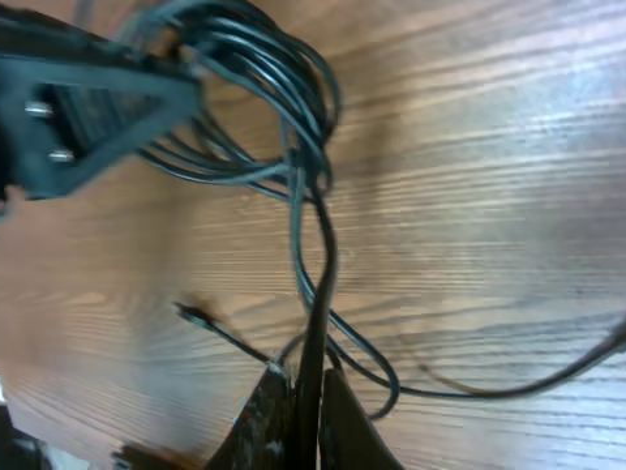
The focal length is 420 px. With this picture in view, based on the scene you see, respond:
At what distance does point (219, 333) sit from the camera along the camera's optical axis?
38.1 centimetres

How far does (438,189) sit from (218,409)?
305 mm

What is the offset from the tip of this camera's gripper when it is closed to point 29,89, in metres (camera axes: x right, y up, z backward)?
(-0.107, 0.090, -0.064)

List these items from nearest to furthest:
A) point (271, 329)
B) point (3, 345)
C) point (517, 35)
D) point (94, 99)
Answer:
1. point (94, 99)
2. point (517, 35)
3. point (271, 329)
4. point (3, 345)

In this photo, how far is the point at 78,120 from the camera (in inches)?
6.97

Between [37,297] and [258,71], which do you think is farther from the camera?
[37,297]

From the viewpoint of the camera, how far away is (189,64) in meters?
0.184

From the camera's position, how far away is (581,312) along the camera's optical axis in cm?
21.6

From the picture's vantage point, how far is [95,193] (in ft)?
1.473

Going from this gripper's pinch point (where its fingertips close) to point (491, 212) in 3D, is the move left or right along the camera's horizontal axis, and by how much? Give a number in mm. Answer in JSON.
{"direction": "right", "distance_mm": 97}

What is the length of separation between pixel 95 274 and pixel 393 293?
37.1cm

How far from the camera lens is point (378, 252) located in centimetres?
27.3

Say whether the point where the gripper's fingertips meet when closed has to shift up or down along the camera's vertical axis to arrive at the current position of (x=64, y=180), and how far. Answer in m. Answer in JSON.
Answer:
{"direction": "up", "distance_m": 0.058}

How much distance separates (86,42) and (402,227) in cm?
18.8

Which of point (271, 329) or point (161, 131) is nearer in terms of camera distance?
point (161, 131)

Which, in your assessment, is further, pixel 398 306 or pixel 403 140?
pixel 398 306

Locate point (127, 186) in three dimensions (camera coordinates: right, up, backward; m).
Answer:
(-0.182, 0.048, -0.413)

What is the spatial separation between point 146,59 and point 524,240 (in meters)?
0.204

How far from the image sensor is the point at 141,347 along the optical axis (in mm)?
468

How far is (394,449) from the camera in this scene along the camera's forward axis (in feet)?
0.993

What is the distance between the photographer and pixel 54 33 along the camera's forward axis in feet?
0.558

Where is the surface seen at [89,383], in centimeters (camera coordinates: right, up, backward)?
(-30.1, -19.9, -56.6)

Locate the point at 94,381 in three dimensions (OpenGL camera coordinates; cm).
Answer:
(-28.8, -19.4, -55.5)

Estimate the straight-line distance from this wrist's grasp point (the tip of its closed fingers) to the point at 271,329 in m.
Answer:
0.255

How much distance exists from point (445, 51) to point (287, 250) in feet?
0.553

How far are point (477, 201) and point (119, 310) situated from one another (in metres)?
0.406

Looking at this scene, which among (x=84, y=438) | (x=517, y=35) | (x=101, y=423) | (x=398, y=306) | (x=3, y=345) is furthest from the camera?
(x=3, y=345)
